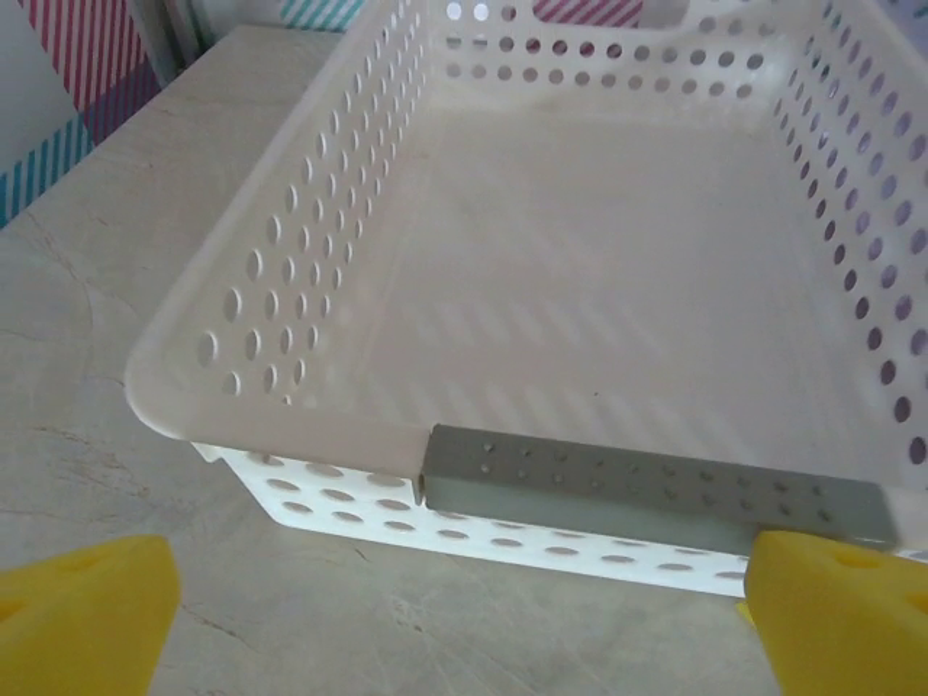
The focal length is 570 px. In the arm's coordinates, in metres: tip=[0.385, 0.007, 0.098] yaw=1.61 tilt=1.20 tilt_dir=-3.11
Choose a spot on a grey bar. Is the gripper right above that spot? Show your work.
Grey bar: at (574, 486)
Where the gripper would land: (453, 679)
Error right in the picture ~ 0.019 m
Error up in the picture ~ 0.011 m
Picture right, in the arm's axes = (cos(yaw), sin(yaw)) = (cos(1.61), sin(1.61)) = (-0.039, 0.999)
Picture up, in the arm's axes = (-sin(yaw), cos(yaw)) = (-0.999, -0.039)
Move = error right * picture right + error up * picture up = 0.019 * (-0.039, 0.999) + 0.011 * (-0.999, -0.039) = (-0.012, 0.019) m
New position = tip + move = (0.385, 0.007) + (-0.012, 0.019) = (0.373, 0.026) m
Distance to move = sqrt((-0.012)**2 + 0.019**2) = 0.022 m
Lined up (within 0.02 m)? 0.022 >= 0.02, so no
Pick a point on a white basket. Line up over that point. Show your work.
White basket: at (619, 238)
Where the gripper would land: (453, 679)
Error right in the picture ~ 0.076 m
Error up in the picture ~ 0.176 m
Picture right, in the arm's axes = (cos(yaw), sin(yaw)) = (cos(1.61), sin(1.61)) = (-0.039, 0.999)
Picture up, in the arm's axes = (-sin(yaw), cos(yaw)) = (-0.999, -0.039)
Move = error right * picture right + error up * picture up = 0.076 * (-0.039, 0.999) + 0.176 * (-0.999, -0.039) = (-0.179, 0.069) m
New position = tip + move = (0.385, 0.007) + (-0.179, 0.069) = (0.206, 0.076) m
Distance to move = sqrt((-0.179)**2 + 0.069**2) = 0.192 m
Lined up to begin with (within 0.02 m)? 0.192 >= 0.02, so no
